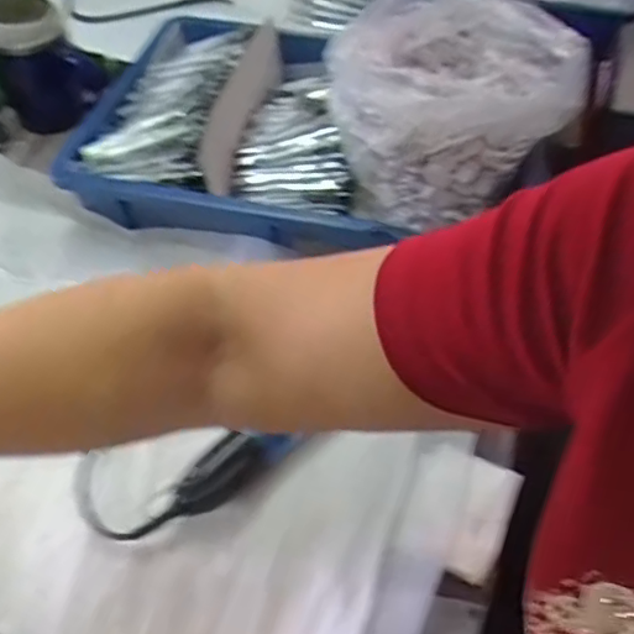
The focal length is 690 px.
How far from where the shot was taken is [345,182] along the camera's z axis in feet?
2.188

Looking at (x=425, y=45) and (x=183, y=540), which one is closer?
(x=183, y=540)

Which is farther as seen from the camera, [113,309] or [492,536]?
[492,536]

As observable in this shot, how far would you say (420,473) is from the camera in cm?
49.6

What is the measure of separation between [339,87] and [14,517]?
0.430 m

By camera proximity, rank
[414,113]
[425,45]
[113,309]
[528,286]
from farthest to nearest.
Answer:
1. [425,45]
2. [414,113]
3. [113,309]
4. [528,286]

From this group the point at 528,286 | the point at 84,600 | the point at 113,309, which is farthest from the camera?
the point at 84,600

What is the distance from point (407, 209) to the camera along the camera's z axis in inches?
23.27

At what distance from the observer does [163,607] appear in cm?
45.2

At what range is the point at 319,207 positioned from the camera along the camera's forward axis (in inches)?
26.24

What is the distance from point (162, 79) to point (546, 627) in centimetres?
63.8

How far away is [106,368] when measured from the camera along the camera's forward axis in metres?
0.321

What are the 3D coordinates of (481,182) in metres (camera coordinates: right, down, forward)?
(0.139, -0.114, 0.584)

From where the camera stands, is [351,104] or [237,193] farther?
[237,193]

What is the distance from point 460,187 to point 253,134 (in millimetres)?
235

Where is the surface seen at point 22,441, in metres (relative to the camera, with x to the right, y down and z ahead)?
(-0.142, 0.060, 0.334)

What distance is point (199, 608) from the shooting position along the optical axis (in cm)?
45.2

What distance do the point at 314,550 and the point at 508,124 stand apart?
0.353 m

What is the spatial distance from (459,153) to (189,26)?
0.410m

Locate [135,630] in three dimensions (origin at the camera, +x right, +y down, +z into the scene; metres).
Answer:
(-0.116, 0.201, 0.446)

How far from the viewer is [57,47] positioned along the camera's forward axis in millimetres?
734

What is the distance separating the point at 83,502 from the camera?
0.481 meters

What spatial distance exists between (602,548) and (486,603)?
0.191 metres
